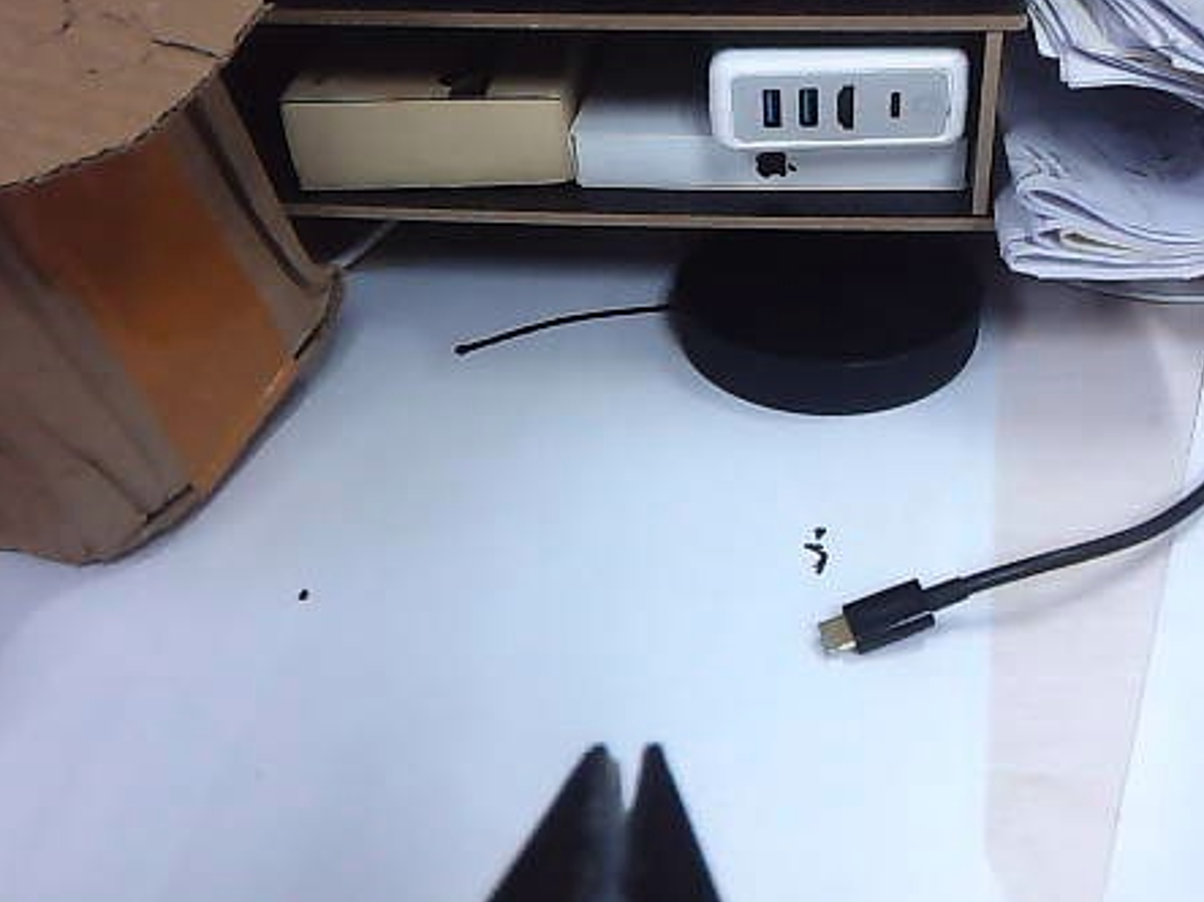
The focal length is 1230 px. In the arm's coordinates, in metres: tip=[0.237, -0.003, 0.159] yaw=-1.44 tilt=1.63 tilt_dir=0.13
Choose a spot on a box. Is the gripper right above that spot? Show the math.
Box: at (471, 115)
Going straight down, the gripper lands: below the picture
Offset right in the picture ≈ -0.090 m
Offset up in the picture ≈ 0.308 m
Picture right, in the arm's axes = (cos(yaw), sin(yaw)) = (cos(-1.44), sin(-1.44)) = (0.130, -0.991)
Picture up, in the arm's axes = (-sin(yaw), cos(yaw)) = (0.991, 0.130)
Move = offset right × picture right + offset up × picture up = -0.090 × (0.130, -0.991) + 0.308 × (0.991, 0.130) = (0.294, 0.129) m
New position = tip + move = (0.237, -0.003) + (0.294, 0.129) = (0.531, 0.126) m
Length of the move = √(0.294² + 0.129²) = 0.321 m
Lined up (within 0.02 m)? 0.321 ≥ 0.02, so no
